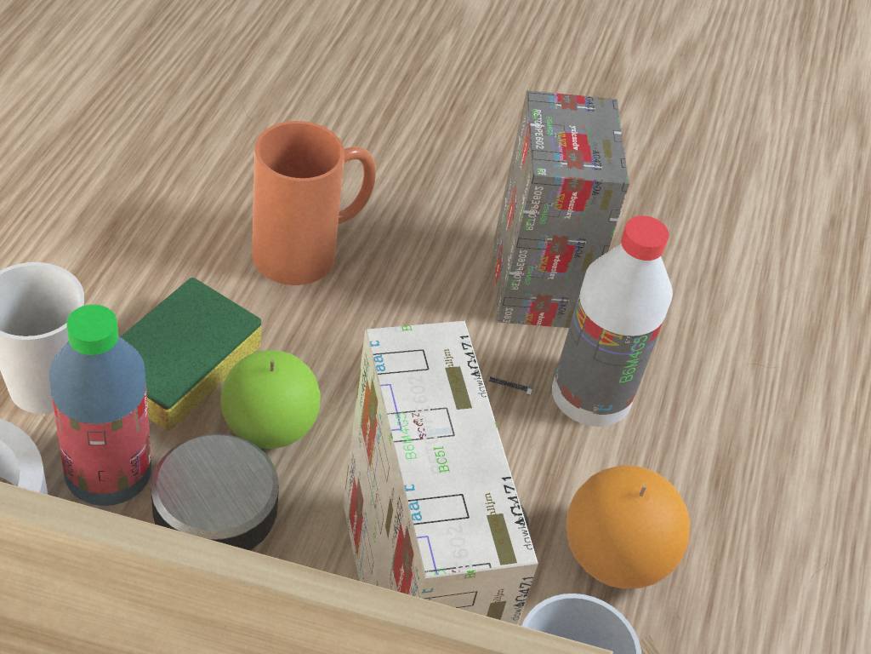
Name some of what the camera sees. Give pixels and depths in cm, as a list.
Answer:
- bolt (513,385): 101.7 cm
- cup (31,313): 94.7 cm

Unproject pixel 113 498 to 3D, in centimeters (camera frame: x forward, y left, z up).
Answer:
(90.5, 22.0, -11.7)

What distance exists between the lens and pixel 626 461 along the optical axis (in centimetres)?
98.9

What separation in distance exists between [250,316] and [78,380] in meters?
0.197

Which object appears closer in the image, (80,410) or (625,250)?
(80,410)

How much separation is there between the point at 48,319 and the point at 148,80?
336 mm

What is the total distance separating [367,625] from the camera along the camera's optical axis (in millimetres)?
473

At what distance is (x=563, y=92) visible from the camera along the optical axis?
126.9 centimetres

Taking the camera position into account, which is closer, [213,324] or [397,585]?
[397,585]

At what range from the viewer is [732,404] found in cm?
103.8

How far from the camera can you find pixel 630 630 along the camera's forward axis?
2.512 ft

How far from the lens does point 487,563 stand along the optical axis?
2.281ft

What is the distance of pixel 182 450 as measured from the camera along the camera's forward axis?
2.968 feet

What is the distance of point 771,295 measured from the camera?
44.19 inches

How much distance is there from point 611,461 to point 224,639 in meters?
0.525

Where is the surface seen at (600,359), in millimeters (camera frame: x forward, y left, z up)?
(951, -119, -23)

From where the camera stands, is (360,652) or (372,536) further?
(372,536)

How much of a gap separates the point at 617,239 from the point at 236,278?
0.328 m
